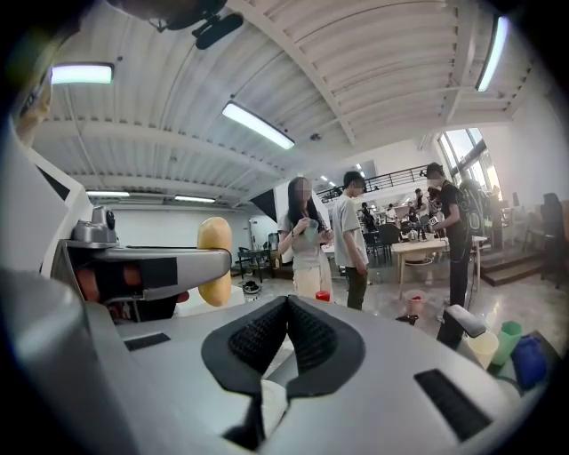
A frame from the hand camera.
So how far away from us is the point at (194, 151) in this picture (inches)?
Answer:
Roughly 83.2 inches from the viewpoint.
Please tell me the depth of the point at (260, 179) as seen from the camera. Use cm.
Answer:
It's roughly 395.9 centimeters from the lens.
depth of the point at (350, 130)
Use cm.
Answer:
193.6 centimeters or so.
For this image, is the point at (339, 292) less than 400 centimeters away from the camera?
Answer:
Yes
